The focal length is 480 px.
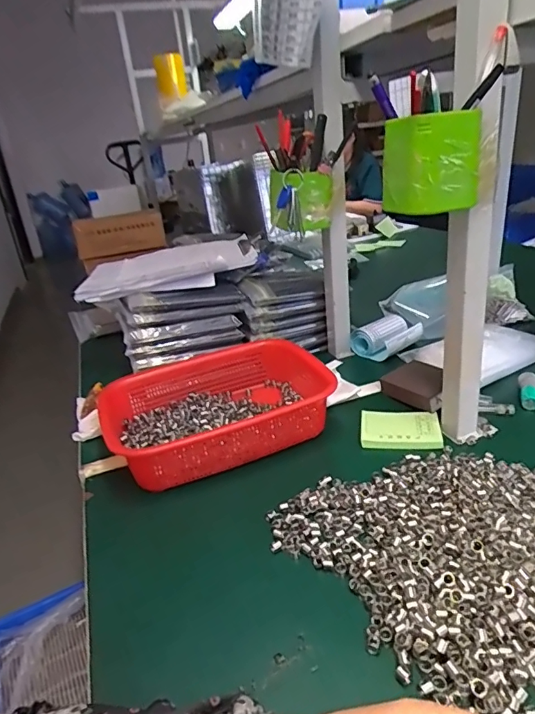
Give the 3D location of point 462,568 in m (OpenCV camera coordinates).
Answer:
(0.163, 0.177, 0.401)

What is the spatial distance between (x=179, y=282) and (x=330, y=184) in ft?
0.927

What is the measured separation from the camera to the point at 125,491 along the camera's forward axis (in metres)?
0.583

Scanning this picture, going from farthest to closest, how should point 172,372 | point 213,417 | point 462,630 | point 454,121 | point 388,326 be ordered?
point 388,326, point 172,372, point 213,417, point 454,121, point 462,630

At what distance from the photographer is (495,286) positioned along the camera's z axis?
925 mm

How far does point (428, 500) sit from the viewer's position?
1.580 feet

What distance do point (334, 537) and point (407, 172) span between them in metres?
0.347

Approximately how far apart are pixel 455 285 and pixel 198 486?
0.370 m

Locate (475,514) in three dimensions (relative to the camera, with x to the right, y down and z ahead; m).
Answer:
(0.195, 0.147, 0.450)

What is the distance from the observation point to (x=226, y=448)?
1.836ft

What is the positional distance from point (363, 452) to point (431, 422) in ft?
0.319

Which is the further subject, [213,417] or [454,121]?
[213,417]

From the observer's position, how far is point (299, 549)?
45.4 centimetres

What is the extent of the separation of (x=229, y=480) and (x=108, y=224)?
1172 mm

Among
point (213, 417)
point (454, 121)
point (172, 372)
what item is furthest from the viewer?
point (172, 372)

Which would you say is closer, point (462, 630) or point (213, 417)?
point (462, 630)

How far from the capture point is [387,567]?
41.8 cm

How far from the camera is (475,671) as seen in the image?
0.329 metres

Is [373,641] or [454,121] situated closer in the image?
[373,641]

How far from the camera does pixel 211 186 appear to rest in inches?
83.19

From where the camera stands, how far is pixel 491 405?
0.630 meters

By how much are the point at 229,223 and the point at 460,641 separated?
6.933 ft

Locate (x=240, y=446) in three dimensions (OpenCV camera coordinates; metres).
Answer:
(-0.032, 0.106, 0.567)
